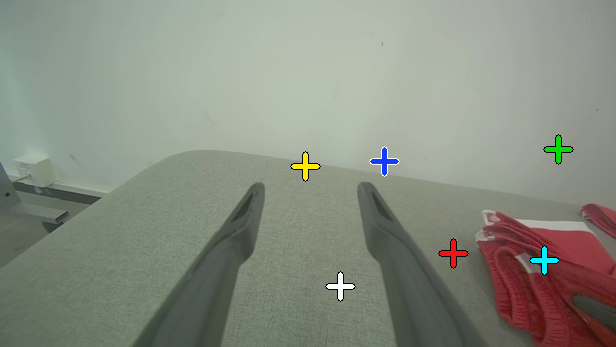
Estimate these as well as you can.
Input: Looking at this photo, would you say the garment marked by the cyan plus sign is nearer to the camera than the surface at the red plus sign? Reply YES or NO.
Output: YES
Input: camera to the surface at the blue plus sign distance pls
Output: around 625 millimeters
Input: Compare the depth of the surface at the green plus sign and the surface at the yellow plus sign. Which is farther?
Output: the surface at the green plus sign
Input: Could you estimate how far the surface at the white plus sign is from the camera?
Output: around 223 millimeters
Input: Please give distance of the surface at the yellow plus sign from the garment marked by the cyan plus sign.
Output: around 344 millimeters
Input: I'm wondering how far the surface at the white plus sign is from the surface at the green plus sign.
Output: around 741 millimeters
